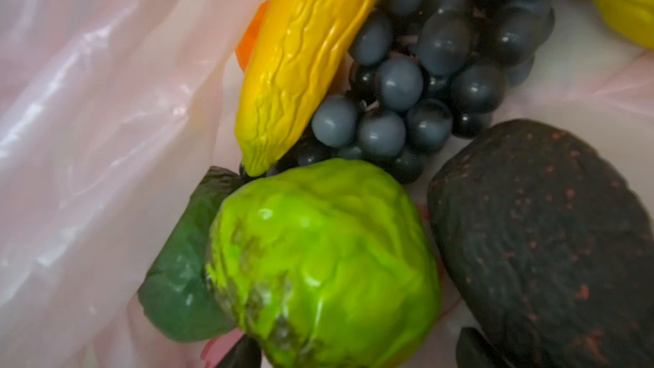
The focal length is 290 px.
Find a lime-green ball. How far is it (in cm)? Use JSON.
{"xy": [323, 279], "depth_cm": 7.3}
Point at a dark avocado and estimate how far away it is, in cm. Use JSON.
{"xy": [559, 270], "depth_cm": 6.7}
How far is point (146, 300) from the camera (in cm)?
10.9
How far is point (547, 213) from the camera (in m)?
0.07
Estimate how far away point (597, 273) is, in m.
0.07
